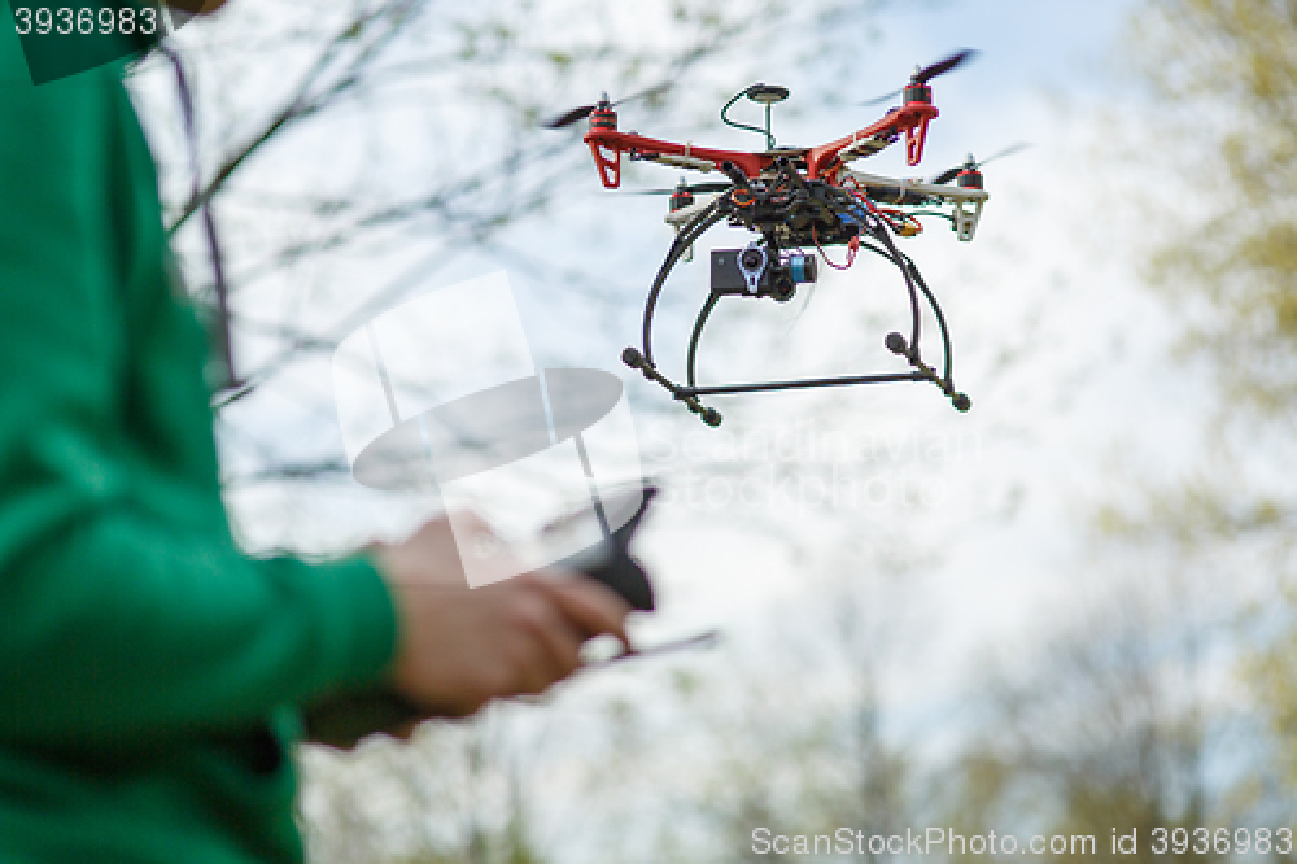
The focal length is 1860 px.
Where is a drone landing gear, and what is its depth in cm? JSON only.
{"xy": [784, 281], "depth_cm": 162.9}
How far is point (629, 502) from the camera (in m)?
1.141
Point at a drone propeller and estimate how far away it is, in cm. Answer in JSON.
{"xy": [603, 102], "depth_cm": 167.3}
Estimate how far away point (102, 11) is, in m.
1.151
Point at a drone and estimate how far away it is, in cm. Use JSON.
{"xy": [795, 221], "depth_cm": 163.4}
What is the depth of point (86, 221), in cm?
110.0
